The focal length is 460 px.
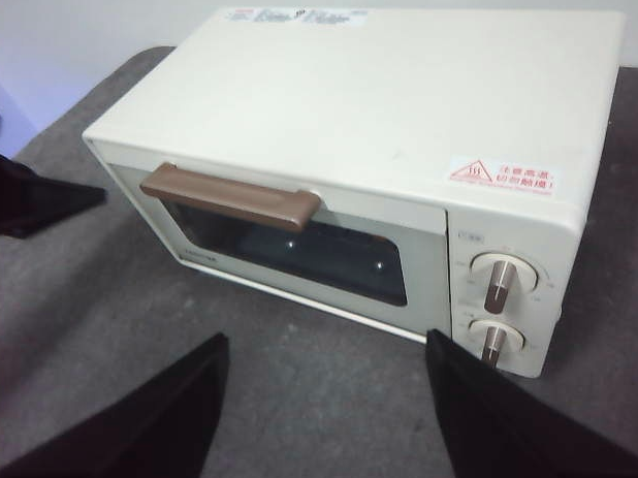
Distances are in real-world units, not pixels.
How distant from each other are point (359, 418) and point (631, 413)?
0.659 feet

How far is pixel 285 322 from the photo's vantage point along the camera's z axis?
17.95 inches

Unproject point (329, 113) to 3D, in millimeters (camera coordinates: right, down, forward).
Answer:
(7, -85, 312)

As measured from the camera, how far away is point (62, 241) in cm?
60.8

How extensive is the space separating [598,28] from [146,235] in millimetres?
504

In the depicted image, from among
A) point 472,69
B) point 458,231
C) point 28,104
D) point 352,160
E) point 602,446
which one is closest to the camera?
point 602,446

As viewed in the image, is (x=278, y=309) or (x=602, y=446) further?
(x=278, y=309)

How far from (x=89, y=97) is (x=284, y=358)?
671mm

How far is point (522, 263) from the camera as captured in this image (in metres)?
0.249

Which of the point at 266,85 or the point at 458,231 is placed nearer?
the point at 458,231

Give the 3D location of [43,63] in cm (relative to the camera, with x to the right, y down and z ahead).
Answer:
(-64.8, -41.5, 110.8)

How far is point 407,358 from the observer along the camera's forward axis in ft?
1.326

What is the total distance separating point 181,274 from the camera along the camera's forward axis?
527 millimetres

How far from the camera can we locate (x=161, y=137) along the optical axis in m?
0.339

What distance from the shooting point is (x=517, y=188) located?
23.6 centimetres

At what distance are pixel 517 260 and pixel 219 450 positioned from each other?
0.939 ft

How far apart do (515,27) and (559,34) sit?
0.099 ft

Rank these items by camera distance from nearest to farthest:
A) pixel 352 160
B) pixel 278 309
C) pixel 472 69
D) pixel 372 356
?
1. pixel 352 160
2. pixel 472 69
3. pixel 372 356
4. pixel 278 309

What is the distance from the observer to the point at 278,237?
0.504 meters

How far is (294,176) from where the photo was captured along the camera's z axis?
28.4 centimetres

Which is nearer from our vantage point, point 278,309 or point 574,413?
point 574,413

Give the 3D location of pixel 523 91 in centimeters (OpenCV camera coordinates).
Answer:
(12.5, -9.0, 28.2)

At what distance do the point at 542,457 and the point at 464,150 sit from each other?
21.6cm
